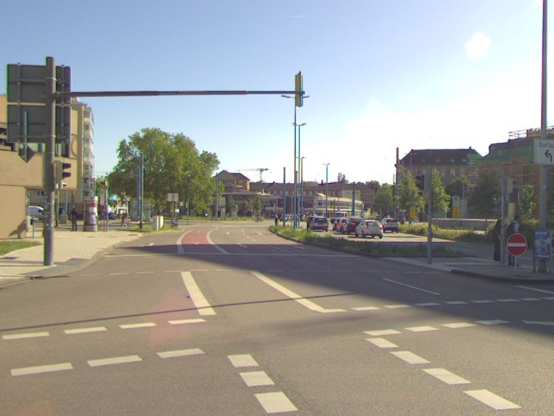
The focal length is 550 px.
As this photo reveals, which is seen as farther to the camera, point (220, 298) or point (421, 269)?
point (421, 269)

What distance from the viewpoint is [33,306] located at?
8.83 metres

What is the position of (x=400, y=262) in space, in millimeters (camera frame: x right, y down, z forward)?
(4180, 1767, 18403)

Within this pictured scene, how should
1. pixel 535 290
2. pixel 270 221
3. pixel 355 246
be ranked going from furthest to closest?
1. pixel 270 221
2. pixel 355 246
3. pixel 535 290

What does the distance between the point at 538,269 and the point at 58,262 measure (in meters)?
14.2

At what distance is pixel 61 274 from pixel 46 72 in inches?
266

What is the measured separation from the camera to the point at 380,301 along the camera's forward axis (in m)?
9.56

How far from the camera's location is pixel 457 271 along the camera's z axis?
15521 mm

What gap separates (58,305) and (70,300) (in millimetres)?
613

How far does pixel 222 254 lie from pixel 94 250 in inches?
223

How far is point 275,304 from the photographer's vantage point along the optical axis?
9035 millimetres

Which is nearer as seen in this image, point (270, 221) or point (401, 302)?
point (401, 302)

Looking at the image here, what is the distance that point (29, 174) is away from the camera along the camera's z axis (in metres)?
31.8

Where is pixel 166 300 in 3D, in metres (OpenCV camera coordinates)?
(-1.85, 1.50, 9.28)

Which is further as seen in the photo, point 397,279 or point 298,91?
point 298,91

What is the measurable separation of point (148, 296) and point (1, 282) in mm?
4448

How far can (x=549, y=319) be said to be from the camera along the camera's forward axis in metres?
8.19

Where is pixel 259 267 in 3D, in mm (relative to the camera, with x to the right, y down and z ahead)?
(-468, 1586, 15152)

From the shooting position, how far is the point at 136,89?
17.8 metres

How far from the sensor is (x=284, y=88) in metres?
18.9

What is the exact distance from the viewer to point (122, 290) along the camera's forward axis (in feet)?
34.6

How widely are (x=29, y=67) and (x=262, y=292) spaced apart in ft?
38.9

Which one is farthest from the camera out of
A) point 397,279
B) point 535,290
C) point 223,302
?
point 397,279
